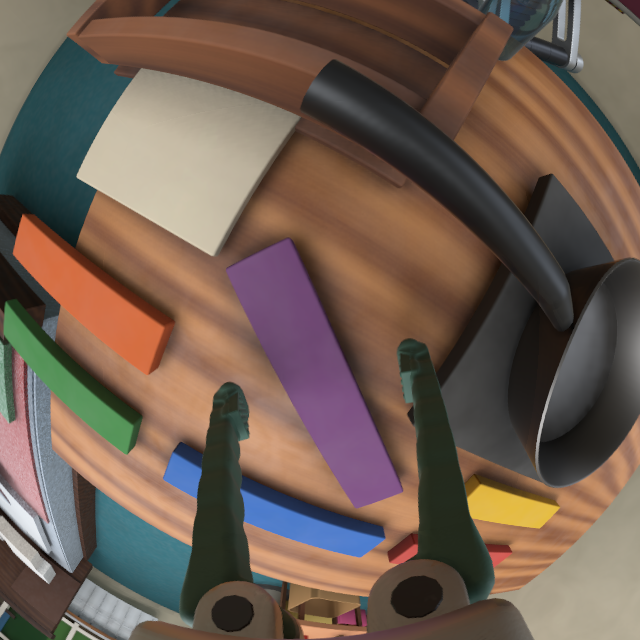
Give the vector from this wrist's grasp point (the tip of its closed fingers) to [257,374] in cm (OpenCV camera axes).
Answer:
(-4.5, 0.3, 2.6)

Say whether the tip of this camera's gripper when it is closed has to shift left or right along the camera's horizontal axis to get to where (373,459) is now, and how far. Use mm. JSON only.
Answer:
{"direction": "right", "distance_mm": 40}

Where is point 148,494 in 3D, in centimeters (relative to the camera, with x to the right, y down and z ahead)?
(-19.0, 19.4, 22.7)

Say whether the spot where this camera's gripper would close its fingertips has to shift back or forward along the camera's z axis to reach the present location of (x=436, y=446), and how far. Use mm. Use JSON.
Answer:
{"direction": "back", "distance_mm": 97}

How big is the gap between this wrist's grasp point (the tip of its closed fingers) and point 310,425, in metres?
0.04

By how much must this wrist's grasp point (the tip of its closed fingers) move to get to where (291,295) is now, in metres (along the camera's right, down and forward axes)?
(-0.017, -0.051, -0.003)

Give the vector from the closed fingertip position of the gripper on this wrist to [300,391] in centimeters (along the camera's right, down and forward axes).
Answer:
(-1.3, 1.0, 0.9)

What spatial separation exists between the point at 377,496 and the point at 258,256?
20.9 cm

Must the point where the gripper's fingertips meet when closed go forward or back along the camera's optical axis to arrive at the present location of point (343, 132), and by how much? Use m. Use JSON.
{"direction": "back", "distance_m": 0.097}

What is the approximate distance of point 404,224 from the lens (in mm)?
175

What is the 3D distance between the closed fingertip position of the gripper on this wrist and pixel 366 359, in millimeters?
41

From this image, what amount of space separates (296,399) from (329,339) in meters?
0.05

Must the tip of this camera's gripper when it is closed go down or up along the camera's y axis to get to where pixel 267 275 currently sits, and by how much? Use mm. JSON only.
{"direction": "up", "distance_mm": 63}

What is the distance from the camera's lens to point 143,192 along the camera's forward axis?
15.4 centimetres

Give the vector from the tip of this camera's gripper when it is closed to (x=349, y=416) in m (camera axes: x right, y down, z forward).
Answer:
(0.020, 0.029, 0.013)

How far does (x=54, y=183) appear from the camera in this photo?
85.5 cm

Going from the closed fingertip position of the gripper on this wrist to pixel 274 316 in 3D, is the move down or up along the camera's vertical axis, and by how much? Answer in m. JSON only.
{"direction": "up", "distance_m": 0.039}

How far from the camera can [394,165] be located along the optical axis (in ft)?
0.25

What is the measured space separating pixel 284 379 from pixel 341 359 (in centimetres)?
3.9

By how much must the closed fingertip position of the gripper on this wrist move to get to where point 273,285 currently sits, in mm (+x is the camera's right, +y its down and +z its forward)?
(-28, -57, -4)
